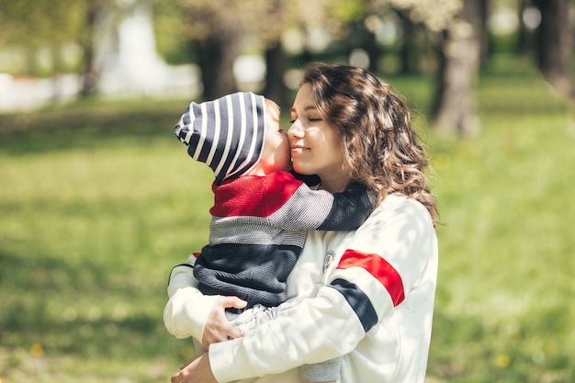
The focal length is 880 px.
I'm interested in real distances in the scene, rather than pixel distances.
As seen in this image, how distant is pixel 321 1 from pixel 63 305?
1200cm

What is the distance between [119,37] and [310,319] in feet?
103

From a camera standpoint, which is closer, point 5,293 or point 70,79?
point 5,293

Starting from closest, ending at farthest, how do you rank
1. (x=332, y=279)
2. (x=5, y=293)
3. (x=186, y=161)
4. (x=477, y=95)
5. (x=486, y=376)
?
(x=332, y=279), (x=486, y=376), (x=5, y=293), (x=186, y=161), (x=477, y=95)

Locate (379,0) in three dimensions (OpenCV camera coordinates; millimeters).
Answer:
(1446, -2993, 13859)

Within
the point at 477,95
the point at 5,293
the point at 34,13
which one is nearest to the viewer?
the point at 5,293

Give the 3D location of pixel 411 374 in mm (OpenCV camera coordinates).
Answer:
(353, 523, 2531)

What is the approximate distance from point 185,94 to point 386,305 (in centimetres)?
2882

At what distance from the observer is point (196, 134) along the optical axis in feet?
8.18

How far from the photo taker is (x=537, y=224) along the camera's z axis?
9.61 m

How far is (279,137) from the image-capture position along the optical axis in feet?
8.43

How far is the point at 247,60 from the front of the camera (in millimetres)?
43875

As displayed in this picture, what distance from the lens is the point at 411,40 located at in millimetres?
40000

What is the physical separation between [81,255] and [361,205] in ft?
21.3

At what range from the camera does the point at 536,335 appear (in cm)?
650

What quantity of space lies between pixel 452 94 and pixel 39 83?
28.9m

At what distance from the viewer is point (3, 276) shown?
7.64 meters

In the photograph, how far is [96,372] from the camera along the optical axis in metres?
5.55

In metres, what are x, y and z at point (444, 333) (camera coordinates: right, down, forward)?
(1.13, 1.03, 6.38)

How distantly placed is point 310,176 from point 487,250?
6218mm

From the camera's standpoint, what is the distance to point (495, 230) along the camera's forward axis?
30.4 feet

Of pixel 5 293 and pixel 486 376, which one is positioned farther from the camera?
pixel 5 293

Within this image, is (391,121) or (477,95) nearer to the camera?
(391,121)
